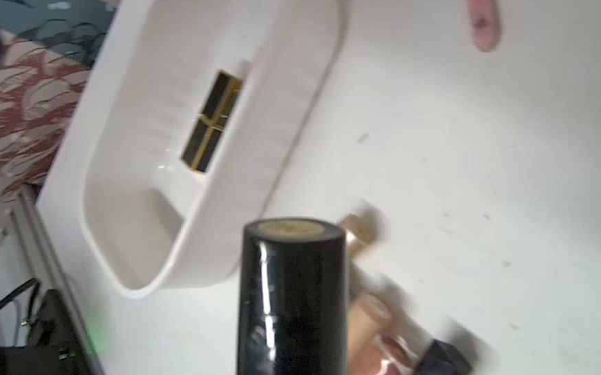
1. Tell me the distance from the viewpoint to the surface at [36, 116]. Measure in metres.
Roughly 0.626 m.
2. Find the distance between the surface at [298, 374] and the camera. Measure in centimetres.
7.8 cm, roughly.
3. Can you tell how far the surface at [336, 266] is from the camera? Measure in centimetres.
7.9 cm or so.
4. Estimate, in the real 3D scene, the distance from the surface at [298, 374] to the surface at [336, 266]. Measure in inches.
They're about 0.7 in apart.
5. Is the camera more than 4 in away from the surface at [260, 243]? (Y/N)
N
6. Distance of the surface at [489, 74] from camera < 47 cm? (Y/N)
Y
